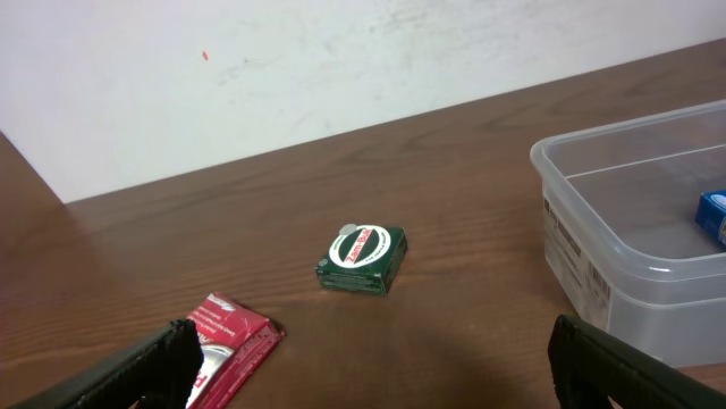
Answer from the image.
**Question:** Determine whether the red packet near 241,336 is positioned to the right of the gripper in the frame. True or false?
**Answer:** false

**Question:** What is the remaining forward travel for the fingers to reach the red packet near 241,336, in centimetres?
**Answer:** 12.8

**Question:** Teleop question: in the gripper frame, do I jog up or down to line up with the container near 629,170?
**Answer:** down

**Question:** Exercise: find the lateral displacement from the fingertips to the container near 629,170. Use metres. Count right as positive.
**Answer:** +0.196

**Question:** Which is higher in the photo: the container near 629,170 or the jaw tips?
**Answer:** the container near 629,170

